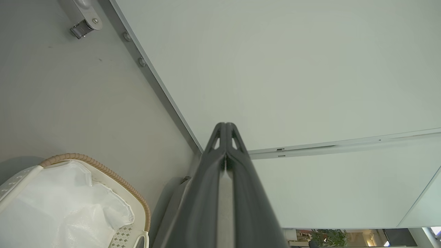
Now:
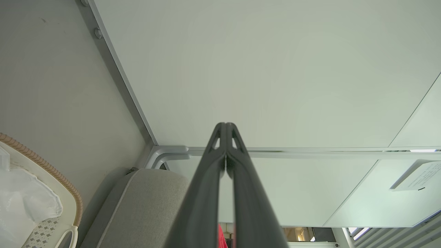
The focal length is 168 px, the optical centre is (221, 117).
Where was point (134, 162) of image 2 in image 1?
[187, 171]
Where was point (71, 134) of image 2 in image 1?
[133, 151]
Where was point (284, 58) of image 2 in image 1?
[321, 46]
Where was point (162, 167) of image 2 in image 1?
hidden
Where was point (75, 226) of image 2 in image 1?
[146, 231]
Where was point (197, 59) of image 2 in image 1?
[230, 66]
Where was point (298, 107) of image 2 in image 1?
[347, 95]
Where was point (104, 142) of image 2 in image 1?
[159, 156]
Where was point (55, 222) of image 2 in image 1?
[129, 229]
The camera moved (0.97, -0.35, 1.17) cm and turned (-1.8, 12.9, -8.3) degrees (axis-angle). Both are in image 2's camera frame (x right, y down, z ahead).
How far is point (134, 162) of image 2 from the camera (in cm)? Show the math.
Match in image 1: (187, 171)
Lens distortion: small
Corrected for the turn = (187, 171) rotated by (1.8, -12.9, 8.3) degrees = (138, 161)
Disparity in x = 138 - 134 = 4 px, too small to triangulate
Depth by eye: about 79.8 cm
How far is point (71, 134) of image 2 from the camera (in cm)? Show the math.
Match in image 1: (133, 151)
Lens distortion: too large to triangulate
Depth by eye: about 48.9 cm
